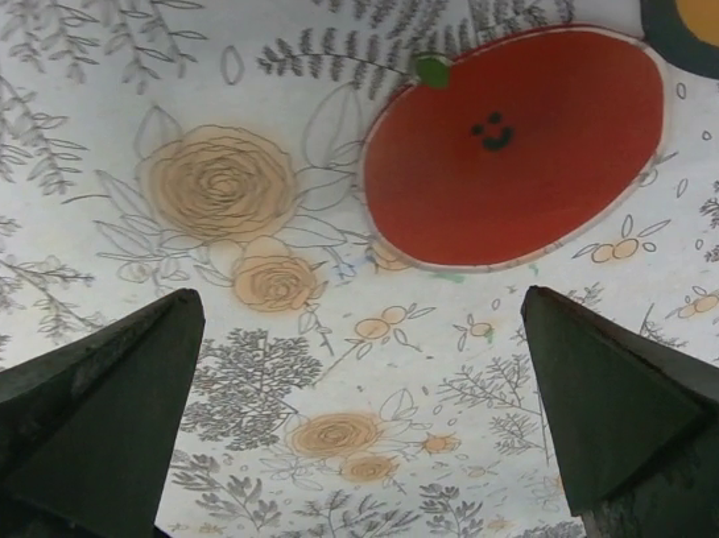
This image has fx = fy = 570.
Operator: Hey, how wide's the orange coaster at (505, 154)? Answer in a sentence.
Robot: The breadth of the orange coaster at (505, 154) is about 8.7 centimetres.
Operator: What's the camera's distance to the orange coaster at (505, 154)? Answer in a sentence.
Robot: In camera coordinates, the orange coaster at (505, 154) has a depth of 15.9 centimetres.
